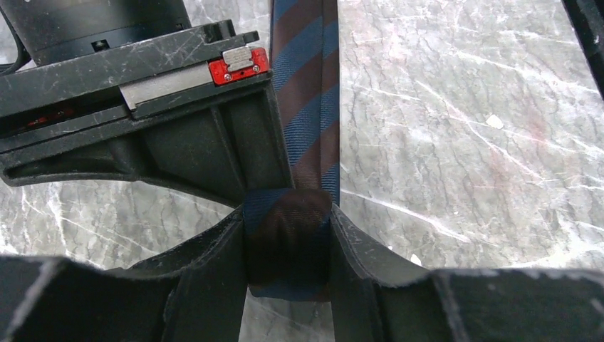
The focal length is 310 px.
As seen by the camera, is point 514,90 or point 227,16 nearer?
point 514,90

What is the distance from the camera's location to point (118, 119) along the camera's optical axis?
102 mm

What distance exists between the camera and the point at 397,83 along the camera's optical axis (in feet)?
0.687

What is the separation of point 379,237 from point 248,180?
83 millimetres

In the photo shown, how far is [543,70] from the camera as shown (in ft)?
0.686

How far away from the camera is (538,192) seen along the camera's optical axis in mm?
178

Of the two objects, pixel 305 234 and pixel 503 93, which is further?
pixel 503 93

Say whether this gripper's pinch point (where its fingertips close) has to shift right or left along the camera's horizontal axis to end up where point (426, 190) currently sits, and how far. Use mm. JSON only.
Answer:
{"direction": "right", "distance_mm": 80}

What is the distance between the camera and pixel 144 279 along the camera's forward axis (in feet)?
0.144

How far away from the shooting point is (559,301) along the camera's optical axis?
32 mm

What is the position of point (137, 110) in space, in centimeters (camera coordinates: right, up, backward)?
(-5.3, 2.0, -9.8)

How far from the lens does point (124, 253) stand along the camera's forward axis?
6.86 inches

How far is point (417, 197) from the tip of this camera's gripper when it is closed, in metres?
0.080

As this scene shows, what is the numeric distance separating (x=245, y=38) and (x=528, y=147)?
18.3 centimetres

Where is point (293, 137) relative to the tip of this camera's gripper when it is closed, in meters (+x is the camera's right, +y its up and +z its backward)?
(0.001, 0.040, -0.043)

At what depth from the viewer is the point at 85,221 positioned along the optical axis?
182 mm

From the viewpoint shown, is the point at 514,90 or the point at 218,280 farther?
the point at 514,90

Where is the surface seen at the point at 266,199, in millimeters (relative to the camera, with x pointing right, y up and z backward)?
(-14, -11, -126)

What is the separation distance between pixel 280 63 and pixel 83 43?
0.439ft

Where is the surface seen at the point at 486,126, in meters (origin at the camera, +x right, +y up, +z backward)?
(0.118, 0.030, -0.195)

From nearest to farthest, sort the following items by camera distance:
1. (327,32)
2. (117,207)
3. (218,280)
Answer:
(218,280) < (117,207) < (327,32)

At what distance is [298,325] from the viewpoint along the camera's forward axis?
0.158 metres

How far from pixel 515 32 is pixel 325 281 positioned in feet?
0.751

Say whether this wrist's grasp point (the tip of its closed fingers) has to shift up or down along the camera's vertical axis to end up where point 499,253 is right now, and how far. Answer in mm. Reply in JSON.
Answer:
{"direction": "down", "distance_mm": 27}

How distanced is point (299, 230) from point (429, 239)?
89mm

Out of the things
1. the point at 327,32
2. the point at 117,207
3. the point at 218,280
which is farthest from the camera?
the point at 327,32

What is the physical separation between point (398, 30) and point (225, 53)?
6.84 inches
